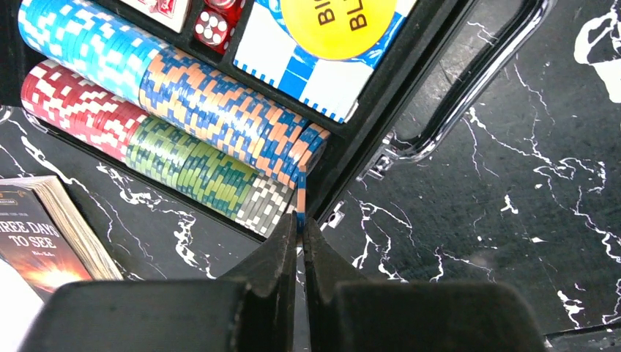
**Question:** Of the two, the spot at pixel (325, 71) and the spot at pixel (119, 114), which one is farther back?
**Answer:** the spot at pixel (119, 114)

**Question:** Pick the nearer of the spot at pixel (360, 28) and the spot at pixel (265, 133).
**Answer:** the spot at pixel (360, 28)

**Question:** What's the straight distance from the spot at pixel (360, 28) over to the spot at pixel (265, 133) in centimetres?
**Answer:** approximately 6.6 cm

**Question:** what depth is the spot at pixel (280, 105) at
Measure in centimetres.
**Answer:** approximately 17.2 cm

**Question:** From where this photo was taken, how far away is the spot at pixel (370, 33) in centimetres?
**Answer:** approximately 13.4 cm

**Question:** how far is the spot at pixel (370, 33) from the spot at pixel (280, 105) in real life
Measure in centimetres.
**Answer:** approximately 6.0 cm

